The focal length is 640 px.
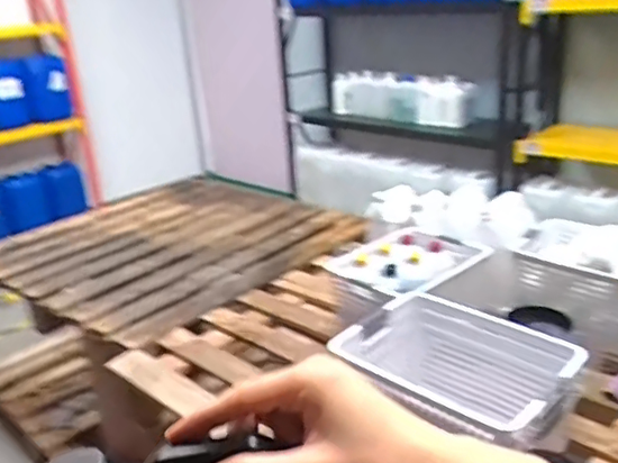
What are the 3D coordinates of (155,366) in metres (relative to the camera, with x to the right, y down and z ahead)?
(-0.370, 0.327, 1.534)

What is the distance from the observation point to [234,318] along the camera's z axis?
1.765m

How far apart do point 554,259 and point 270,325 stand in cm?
80.4

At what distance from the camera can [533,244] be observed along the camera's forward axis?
1.701 meters

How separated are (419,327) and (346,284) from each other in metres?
0.296

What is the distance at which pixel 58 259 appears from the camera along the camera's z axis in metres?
2.168

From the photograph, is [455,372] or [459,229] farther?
[459,229]

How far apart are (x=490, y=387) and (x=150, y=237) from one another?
134.3 centimetres

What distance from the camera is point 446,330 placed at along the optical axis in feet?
3.939

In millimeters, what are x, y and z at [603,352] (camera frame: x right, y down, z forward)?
(702, 288, 1510)

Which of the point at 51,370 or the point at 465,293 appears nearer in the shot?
the point at 465,293

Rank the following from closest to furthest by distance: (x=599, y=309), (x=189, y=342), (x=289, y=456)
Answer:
(x=289, y=456) < (x=599, y=309) < (x=189, y=342)

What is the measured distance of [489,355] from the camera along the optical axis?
1160mm

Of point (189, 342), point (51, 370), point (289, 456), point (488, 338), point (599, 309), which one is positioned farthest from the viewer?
point (51, 370)

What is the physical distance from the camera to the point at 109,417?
205.7 centimetres

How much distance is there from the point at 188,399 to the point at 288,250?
32.33 inches

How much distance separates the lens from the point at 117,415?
2.028 metres

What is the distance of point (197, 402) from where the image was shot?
133.3cm

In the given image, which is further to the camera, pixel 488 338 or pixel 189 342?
pixel 189 342

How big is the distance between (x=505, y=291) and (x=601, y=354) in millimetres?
273

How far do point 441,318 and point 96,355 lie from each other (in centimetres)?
116.5

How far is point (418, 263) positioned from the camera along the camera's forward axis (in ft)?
5.038

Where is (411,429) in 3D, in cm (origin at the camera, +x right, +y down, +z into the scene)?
(5.4, 10.5, 33.5)
